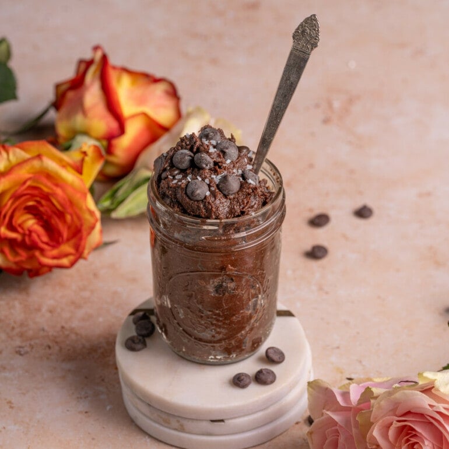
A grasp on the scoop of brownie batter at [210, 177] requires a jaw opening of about two inches.
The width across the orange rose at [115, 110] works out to three inches.
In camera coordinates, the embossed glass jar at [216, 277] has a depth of twenty-two inches.
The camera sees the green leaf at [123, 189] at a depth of twenty-nine inches.
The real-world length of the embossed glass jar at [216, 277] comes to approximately four inches.
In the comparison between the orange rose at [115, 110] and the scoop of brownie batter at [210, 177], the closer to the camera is the scoop of brownie batter.
